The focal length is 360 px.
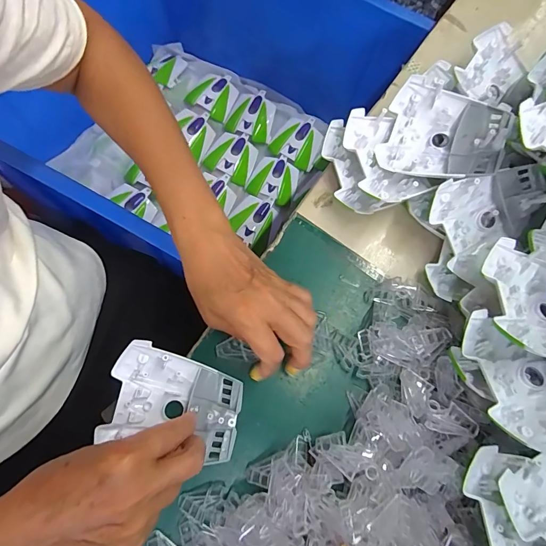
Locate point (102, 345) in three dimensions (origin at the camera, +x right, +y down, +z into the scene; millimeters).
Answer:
(-260, 110, 552)

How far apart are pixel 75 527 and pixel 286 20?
0.725 metres

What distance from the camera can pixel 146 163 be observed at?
1.004ft

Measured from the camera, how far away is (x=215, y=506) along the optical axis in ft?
0.969

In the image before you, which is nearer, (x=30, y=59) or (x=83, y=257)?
(x=30, y=59)

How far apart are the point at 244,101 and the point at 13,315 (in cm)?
58.1

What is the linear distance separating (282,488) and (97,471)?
138 mm

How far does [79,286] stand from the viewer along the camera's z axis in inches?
15.75

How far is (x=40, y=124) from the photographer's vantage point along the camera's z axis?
2.283ft

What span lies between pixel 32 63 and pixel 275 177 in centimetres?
48.3

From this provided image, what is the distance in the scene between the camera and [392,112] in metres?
0.368

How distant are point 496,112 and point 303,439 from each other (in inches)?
13.73

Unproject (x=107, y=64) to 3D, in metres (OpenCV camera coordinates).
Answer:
(-0.139, -0.175, 0.303)

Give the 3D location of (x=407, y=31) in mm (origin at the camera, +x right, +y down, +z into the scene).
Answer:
(197, -353, 529)

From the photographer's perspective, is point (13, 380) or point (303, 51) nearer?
point (13, 380)

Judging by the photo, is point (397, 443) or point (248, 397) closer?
point (397, 443)

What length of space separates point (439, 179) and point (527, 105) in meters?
0.084

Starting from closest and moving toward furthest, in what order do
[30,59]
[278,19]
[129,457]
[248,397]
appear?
1. [129,457]
2. [30,59]
3. [248,397]
4. [278,19]

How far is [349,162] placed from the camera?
1.231 ft

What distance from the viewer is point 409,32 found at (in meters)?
0.529

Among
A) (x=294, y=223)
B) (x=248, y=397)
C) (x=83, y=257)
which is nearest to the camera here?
(x=248, y=397)

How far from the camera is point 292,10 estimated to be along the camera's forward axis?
1.960ft

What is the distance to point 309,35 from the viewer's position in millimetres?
618
